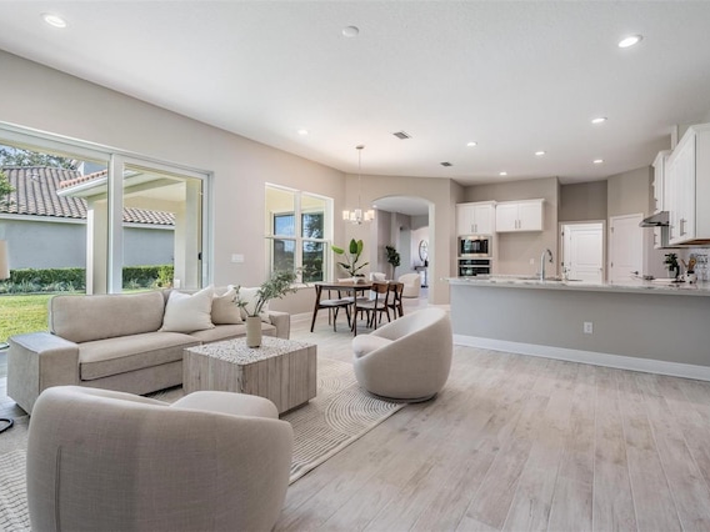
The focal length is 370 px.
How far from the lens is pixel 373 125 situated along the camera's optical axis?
16.6 ft

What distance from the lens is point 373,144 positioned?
5.87 m

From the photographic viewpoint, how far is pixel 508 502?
1.75 meters

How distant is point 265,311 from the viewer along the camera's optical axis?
4.07m

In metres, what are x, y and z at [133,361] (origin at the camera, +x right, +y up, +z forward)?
(-1.76, -0.76, 2.87)

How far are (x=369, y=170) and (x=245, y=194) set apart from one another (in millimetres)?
2921

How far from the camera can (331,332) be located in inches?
226

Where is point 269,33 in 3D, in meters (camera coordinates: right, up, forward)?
(-0.71, 1.91, 3.00)

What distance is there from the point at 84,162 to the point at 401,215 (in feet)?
35.4

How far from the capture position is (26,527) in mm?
1526

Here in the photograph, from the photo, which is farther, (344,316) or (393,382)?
(344,316)

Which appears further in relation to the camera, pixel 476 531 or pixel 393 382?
pixel 393 382

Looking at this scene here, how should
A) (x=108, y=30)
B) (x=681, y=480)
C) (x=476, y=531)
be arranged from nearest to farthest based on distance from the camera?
(x=476, y=531) < (x=681, y=480) < (x=108, y=30)

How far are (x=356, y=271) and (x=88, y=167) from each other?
4983mm

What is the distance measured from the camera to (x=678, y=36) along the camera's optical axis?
3.03 meters

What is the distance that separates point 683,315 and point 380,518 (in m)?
3.83

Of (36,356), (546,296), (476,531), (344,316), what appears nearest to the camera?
(476,531)

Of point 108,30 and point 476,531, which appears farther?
point 108,30

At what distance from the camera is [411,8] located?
2.68 meters

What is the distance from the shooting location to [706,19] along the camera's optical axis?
281cm

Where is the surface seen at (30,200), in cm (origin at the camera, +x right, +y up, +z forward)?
(-326, 66, 362)

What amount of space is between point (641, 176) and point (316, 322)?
6916 mm

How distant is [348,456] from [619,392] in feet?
8.51
